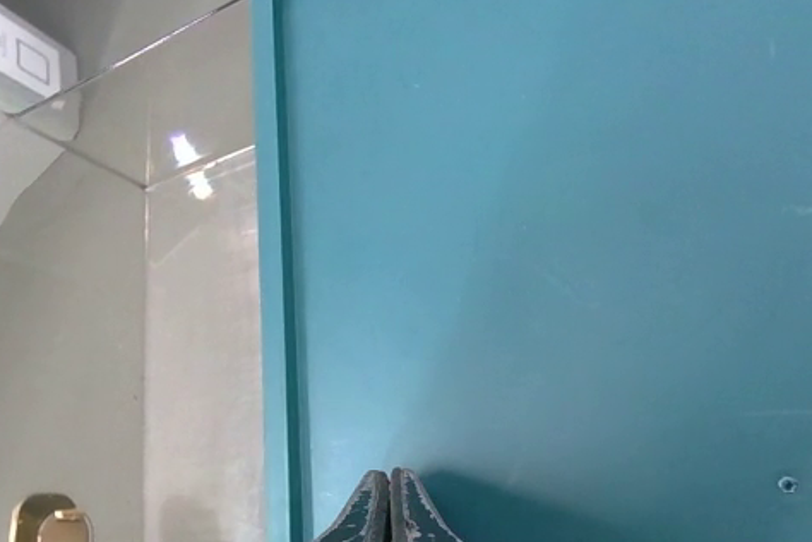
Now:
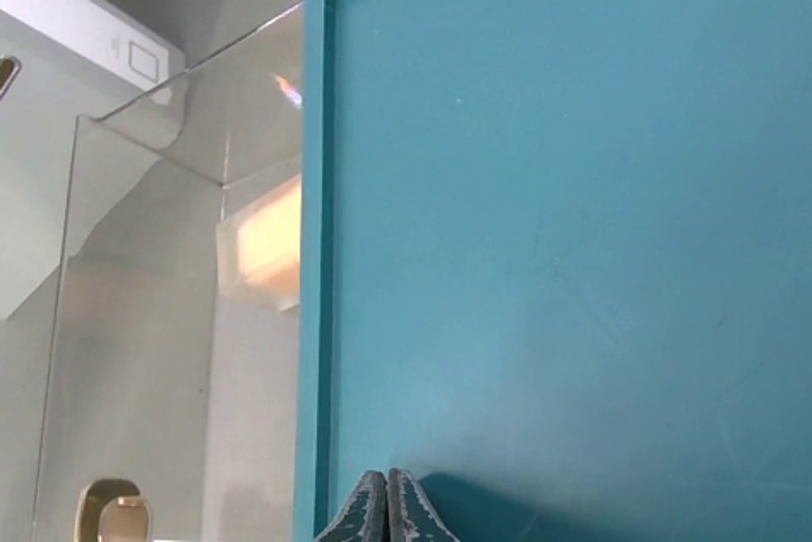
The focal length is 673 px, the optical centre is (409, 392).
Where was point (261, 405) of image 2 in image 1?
[201, 408]
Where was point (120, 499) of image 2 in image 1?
[58, 513]
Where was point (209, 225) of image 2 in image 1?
[133, 227]
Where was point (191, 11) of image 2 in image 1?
[82, 10]
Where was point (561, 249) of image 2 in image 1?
[539, 227]
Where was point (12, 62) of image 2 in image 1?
out of view
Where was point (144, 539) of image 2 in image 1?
out of view
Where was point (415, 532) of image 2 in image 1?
on the gripper
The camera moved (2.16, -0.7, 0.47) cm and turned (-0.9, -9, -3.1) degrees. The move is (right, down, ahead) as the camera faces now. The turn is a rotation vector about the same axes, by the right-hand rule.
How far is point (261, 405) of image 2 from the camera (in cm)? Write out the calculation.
In image 1: (201, 408)
Lens distortion: small
Corrected for the turn = (201, 408) rotated by (0.9, 9, 3.1) degrees = (312, 389)
Disparity in x = 312 - 261 = 51 px
Pixels from centre = 312 - 409 = -97 px
Depth = (focal length * move right - pixels from centre * move ahead) / disparity = (673 * 2.16 - (-97) * 0.47) / 51 = (1453.68 - (-45.59)) / 51 = 1499.27 / 51 = 29.4 cm
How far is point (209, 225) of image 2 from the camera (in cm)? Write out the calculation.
In image 1: (133, 227)
Lens distortion: small
Corrected for the turn = (133, 227) rotated by (0.9, 9, 3.1) degrees = (258, 213)
Disparity in x = 258 - 209 = 49 px
Pixels from centre = 258 - 409 = -151 px
Depth = (focal length * move right - pixels from centre * move ahead) / disparity = (673 * 2.16 - (-151) * 0.47) / 49 = (1453.68 - (-70.97)) / 49 = 1524.65 / 49 = 31.1 cm
